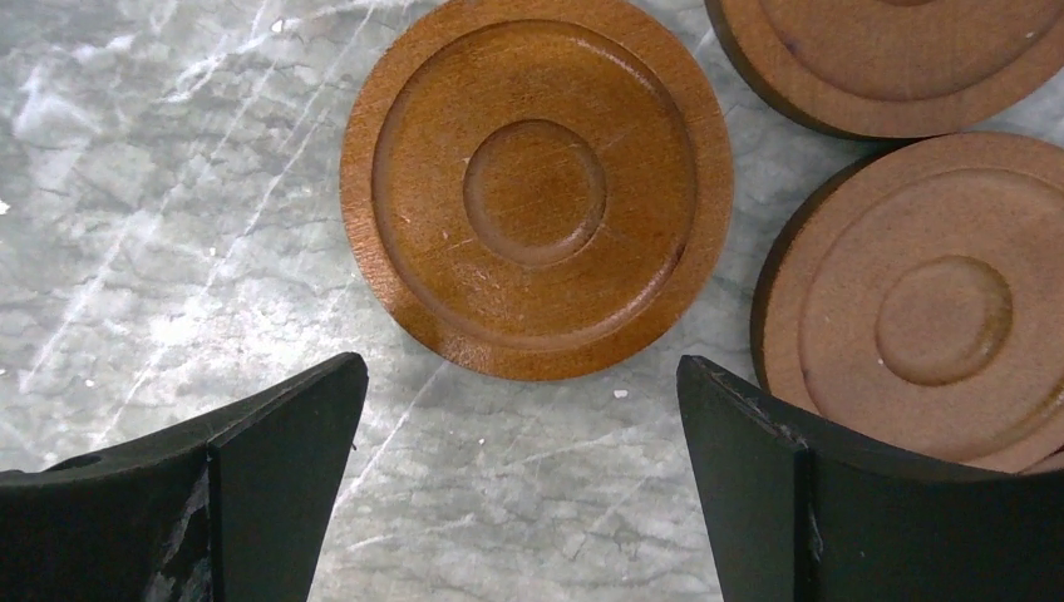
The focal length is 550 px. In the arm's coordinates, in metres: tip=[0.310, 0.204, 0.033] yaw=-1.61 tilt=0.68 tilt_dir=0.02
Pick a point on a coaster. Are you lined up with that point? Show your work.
Coaster: at (537, 159)
Where the gripper would land if lowered straight down: (524, 353)
Error right in the image ≈ 0.004 m
Error up in the image ≈ 0.056 m
Image right, in the arm's axes = (cos(yaw), sin(yaw)) = (cos(-1.61), sin(-1.61)) = (-0.039, -0.999)
Image up, in the arm's axes = (-sin(yaw), cos(yaw)) = (0.999, -0.039)
Move = error right × image right + error up × image up = 0.004 × (-0.039, -0.999) + 0.056 × (0.999, -0.039) = (0.056, -0.006) m
Goal = tip + move = (0.310, 0.204) + (0.056, -0.006) = (0.366, 0.198) m
Length of the move = √(0.056² + (-0.006)²) = 0.056 m
Lined up (within 0.02 m)? 0.056 ≥ 0.02, so no
